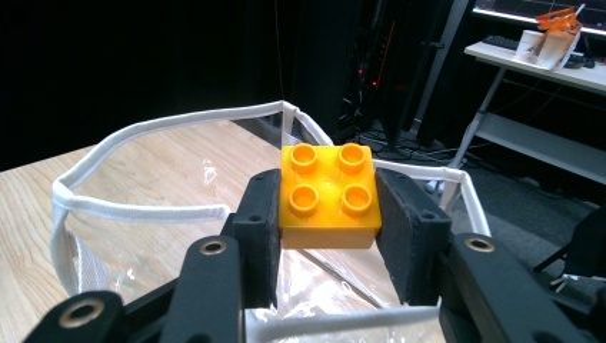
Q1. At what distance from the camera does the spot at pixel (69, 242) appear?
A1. Around 18.9 cm.

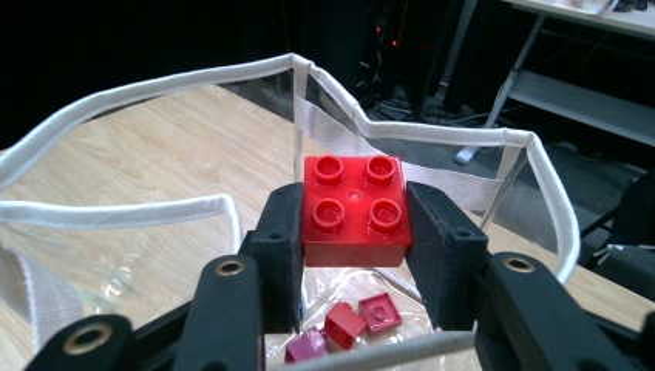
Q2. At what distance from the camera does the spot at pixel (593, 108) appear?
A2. Around 153.2 cm.

